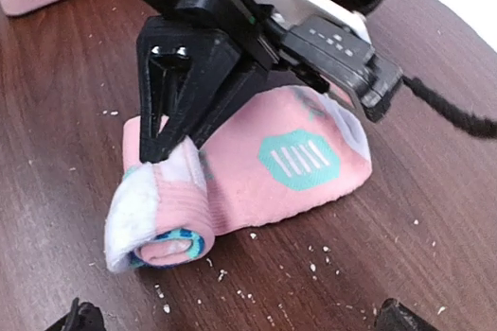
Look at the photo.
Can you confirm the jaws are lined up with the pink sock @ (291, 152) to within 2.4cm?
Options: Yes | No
No
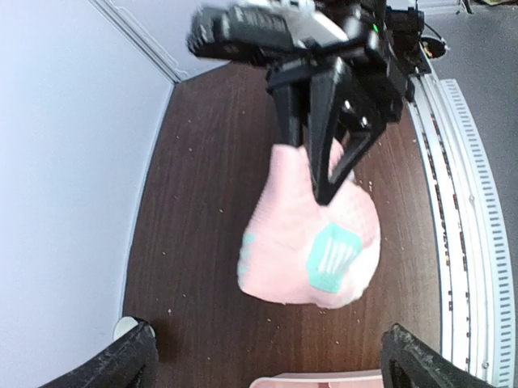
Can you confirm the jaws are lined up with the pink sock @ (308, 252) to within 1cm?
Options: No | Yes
No
